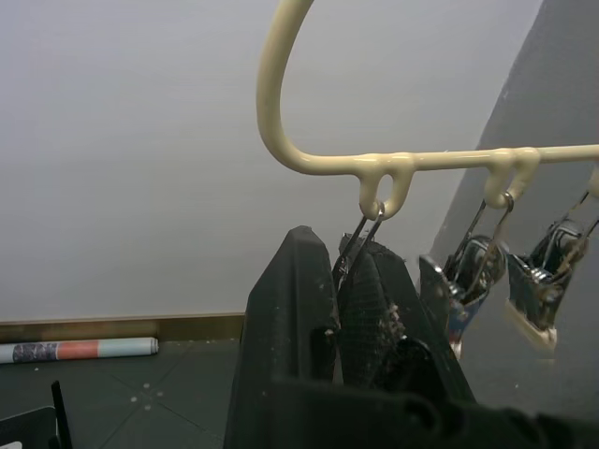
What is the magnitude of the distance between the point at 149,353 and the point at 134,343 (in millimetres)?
47

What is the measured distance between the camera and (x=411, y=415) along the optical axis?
0.05 metres

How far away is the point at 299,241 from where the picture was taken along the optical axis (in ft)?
0.27

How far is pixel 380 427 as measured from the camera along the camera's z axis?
52mm

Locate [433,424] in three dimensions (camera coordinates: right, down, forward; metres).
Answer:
(0.020, 0.030, 0.054)

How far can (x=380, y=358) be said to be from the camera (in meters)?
0.07

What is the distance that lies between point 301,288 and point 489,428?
3.7 centimetres

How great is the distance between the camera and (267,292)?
0.07 m

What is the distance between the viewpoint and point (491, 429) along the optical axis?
0.06m

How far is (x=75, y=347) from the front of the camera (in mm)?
948

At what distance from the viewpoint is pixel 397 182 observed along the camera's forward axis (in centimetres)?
11.4

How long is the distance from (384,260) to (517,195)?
0.11m

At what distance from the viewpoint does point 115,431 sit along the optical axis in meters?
0.88

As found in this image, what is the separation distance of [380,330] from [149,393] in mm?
1046

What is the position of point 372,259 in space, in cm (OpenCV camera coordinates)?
(1.6, 0.8, 8.3)

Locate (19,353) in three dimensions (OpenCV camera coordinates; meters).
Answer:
(-0.711, 0.328, 0.918)

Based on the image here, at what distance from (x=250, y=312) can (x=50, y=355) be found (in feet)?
3.69
